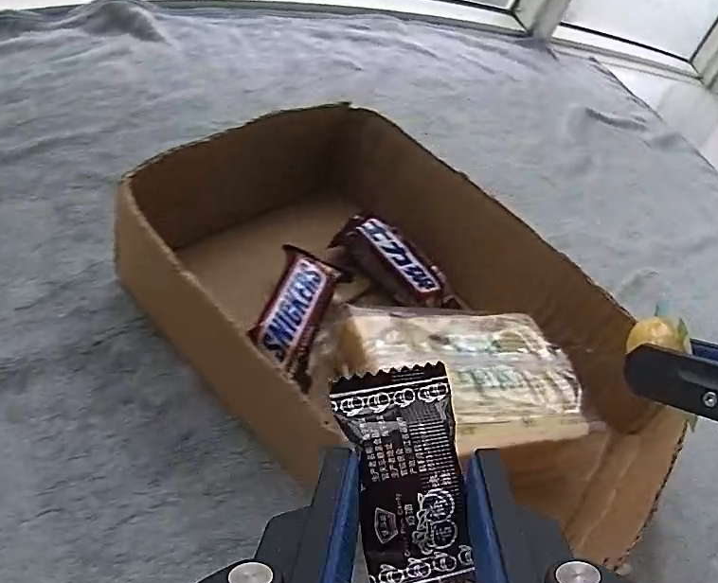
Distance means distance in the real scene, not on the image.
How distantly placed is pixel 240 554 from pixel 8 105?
13.35 inches

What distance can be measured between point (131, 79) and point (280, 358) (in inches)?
11.19

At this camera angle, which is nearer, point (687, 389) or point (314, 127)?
point (687, 389)

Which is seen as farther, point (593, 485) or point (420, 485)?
point (593, 485)

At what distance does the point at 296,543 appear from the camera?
0.09 metres

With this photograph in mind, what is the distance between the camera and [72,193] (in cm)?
31.1

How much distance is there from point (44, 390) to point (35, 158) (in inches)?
6.68

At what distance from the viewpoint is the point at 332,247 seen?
336 mm

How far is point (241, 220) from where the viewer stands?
32.8cm

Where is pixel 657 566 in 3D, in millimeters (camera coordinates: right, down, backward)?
(156, 146, -255)

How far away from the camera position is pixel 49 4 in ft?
1.43

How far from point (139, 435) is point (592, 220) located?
0.40 m

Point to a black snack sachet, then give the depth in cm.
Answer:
(411, 481), 11.4 cm

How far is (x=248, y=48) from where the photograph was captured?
1.622 feet

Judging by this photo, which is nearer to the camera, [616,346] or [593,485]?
[593,485]

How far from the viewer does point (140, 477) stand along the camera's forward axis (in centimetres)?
21.8

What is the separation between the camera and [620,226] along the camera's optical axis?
1.586ft

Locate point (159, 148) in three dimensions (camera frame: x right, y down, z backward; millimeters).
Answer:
(-132, -94, -361)
